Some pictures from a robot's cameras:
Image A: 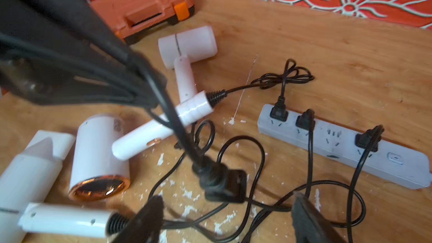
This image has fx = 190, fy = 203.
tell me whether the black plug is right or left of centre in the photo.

Right

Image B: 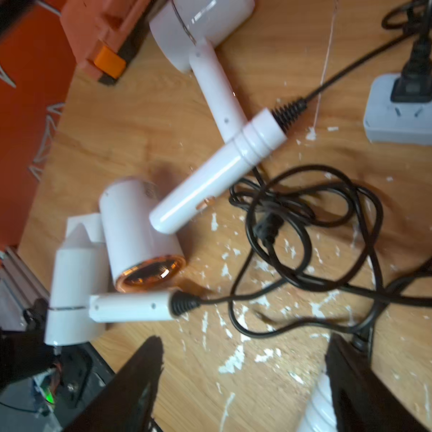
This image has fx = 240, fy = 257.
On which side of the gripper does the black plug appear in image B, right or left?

Right

